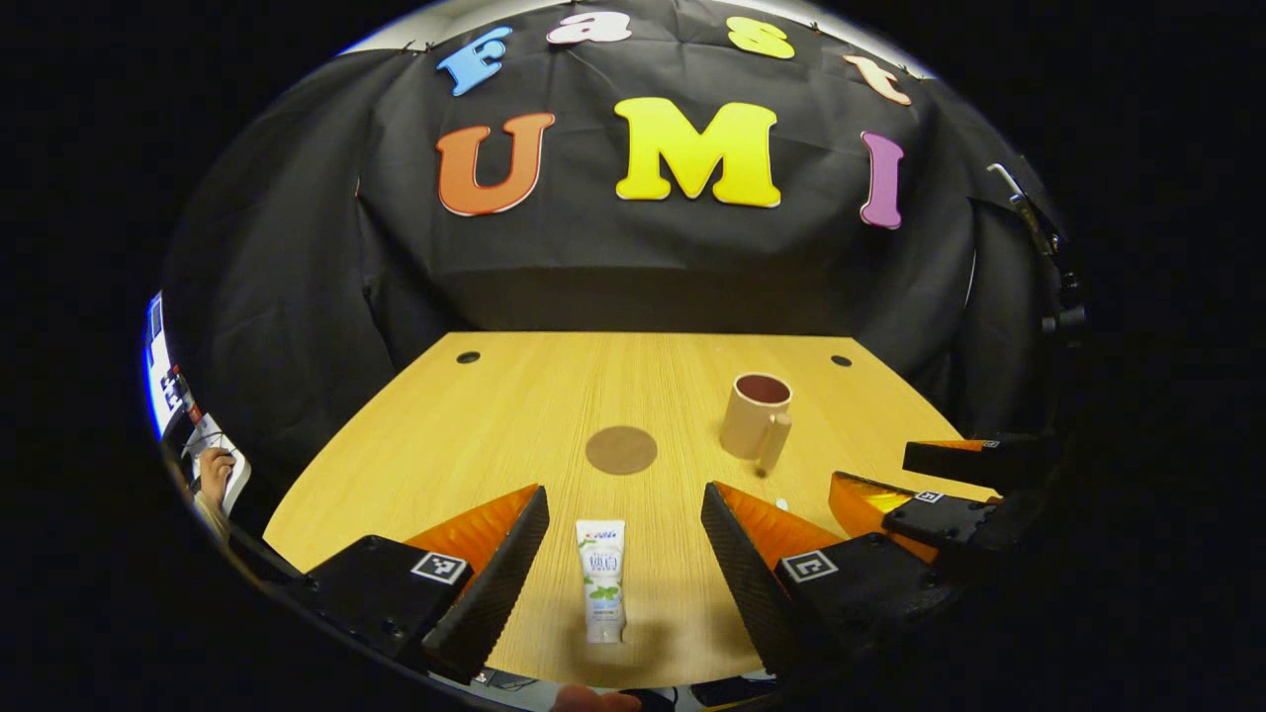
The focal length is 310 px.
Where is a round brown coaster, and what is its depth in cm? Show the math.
Location: (621, 449)
Edge pixels: (585, 449), (657, 449)
Size in the image = 657 − 585 = 72 px
True size ≈ 8.6 cm
Distance from the camera = focal length × true size / size in the image = 310 × 8.6 / 72 = 37.0 cm
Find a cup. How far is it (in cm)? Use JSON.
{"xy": [757, 417], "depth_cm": 31.0}
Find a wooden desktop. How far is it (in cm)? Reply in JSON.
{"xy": [554, 396], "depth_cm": 45.8}
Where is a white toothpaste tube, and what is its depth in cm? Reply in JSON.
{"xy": [602, 580], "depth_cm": 19.0}
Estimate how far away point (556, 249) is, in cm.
60.6
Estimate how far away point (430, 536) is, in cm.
7.9
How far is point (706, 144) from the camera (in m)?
0.491
